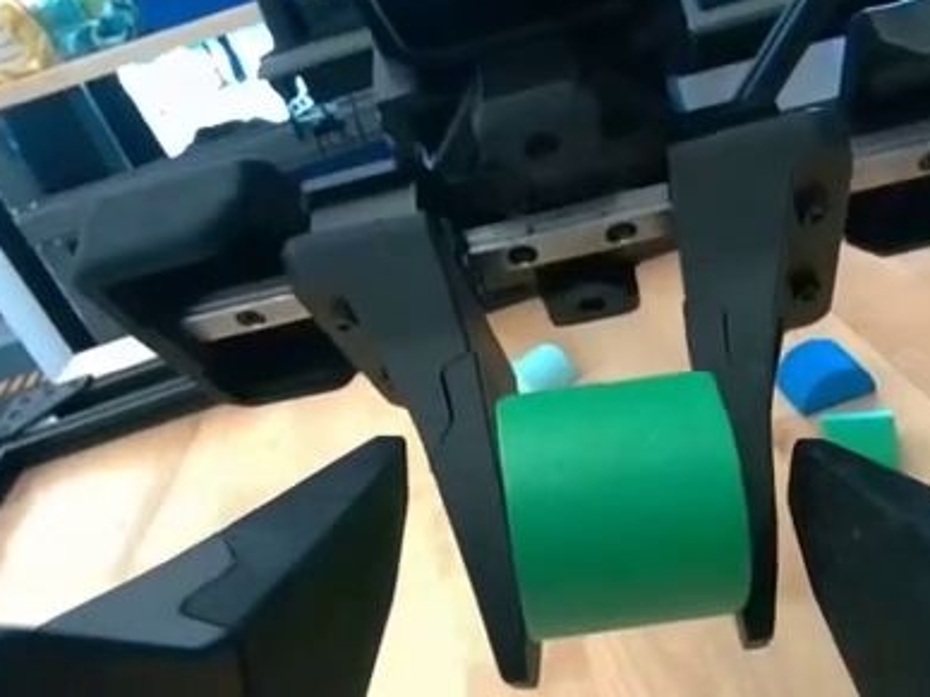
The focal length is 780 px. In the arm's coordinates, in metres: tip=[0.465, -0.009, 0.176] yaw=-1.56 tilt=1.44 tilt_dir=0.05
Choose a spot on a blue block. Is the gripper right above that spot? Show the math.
Blue block: at (820, 379)
Spot straight below the gripper: (602, 485)
Offset right in the image ≈ 0.088 m
Offset up in the image ≈ 0.229 m
Image right, in the arm's axes = (cos(yaw), sin(yaw)) = (cos(-1.56), sin(-1.56)) = (0.011, -1.000)
Image up, in the arm's axes = (-sin(yaw), cos(yaw)) = (1.000, 0.011)
Move = offset right × image right + offset up × image up = 0.088 × (0.011, -1.000) + 0.229 × (1.000, 0.011) = (0.230, -0.085) m
New position = tip + move = (0.465, -0.009) + (0.230, -0.085) = (0.695, -0.094) m
Distance to move = √(0.230² + (-0.085)²) = 0.245 m
Lined up (within 0.02 m)? 0.245 ≥ 0.02, so no
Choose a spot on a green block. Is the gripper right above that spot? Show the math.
Green block: at (864, 429)
Spot straight below the gripper: (602, 485)
Offset right in the image ≈ 0.093 m
Offset up in the image ≈ 0.185 m
Image right, in the arm's axes = (cos(yaw), sin(yaw)) = (cos(-1.56), sin(-1.56)) = (0.011, -1.000)
Image up, in the arm's axes = (-sin(yaw), cos(yaw)) = (1.000, 0.011)
Move = offset right × image right + offset up × image up = 0.093 × (0.011, -1.000) + 0.185 × (1.000, 0.011) = (0.186, -0.091) m
New position = tip + move = (0.465, -0.009) + (0.186, -0.091) = (0.651, -0.100) m
Distance to move = √(0.186² + (-0.091)²) = 0.207 m
Lined up (within 0.02 m)? 0.207 ≥ 0.02, so no
